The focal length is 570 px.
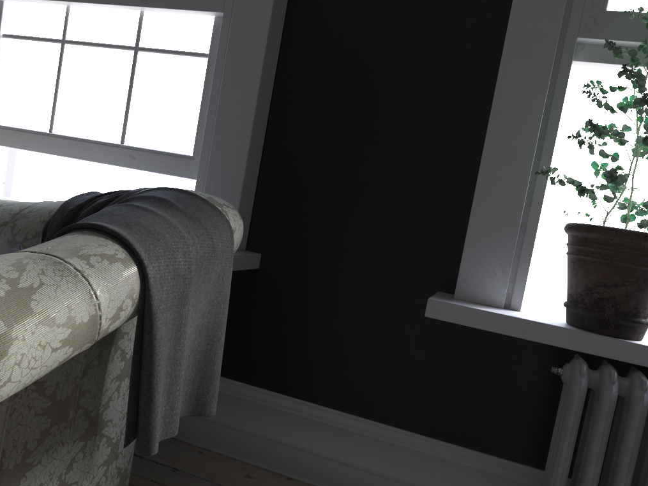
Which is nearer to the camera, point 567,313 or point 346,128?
point 567,313

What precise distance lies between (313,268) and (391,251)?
35 centimetres

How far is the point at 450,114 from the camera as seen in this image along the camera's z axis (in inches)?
88.4

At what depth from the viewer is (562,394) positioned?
1.94 metres

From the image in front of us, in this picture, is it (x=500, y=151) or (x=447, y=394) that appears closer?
(x=500, y=151)

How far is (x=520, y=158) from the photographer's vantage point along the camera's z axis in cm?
203

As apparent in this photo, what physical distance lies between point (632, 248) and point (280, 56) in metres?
1.58

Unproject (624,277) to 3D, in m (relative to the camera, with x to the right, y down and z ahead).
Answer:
(0.94, 0.11, 1.77)

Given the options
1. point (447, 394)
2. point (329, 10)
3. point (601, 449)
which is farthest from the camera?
point (329, 10)

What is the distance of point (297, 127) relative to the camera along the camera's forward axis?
244 cm

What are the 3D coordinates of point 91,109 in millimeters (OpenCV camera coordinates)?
(-1119, -643, 2738)

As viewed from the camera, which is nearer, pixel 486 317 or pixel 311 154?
pixel 486 317

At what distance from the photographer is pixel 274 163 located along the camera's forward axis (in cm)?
248

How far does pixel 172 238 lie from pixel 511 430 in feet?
5.23

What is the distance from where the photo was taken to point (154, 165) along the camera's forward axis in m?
2.60

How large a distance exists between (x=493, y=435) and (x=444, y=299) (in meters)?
0.62

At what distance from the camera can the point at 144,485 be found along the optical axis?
7.01 ft

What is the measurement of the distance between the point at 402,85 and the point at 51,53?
177 cm

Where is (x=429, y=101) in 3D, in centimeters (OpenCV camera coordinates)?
(42, -57, 227)

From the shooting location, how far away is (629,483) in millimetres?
1701

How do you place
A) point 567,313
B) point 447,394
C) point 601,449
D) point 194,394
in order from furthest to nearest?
point 447,394 → point 567,313 → point 601,449 → point 194,394

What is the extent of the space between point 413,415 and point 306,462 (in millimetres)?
505

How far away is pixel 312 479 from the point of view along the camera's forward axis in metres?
2.37
